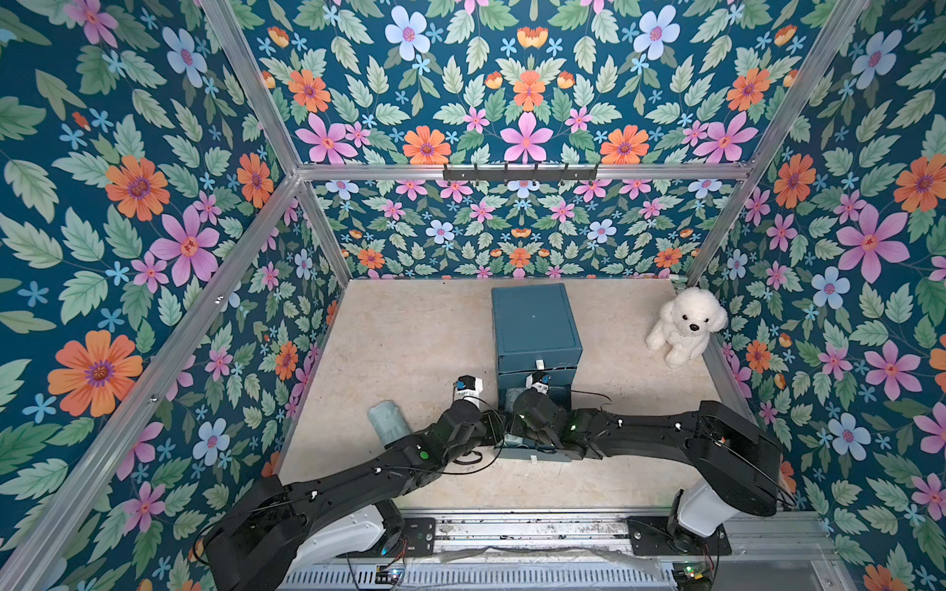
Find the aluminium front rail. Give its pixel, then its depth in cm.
(605, 550), 73.8 cm
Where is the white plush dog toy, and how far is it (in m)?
(687, 322), 0.907 m
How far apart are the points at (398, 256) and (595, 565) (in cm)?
98.8
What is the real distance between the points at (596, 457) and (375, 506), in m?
0.406
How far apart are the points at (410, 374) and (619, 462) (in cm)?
58.3
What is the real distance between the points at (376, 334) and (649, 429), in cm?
82.5
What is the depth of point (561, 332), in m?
0.814
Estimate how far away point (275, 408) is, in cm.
90.2
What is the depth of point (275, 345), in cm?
90.6
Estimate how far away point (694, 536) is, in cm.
63.7
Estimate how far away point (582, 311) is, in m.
1.158
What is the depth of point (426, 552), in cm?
73.5
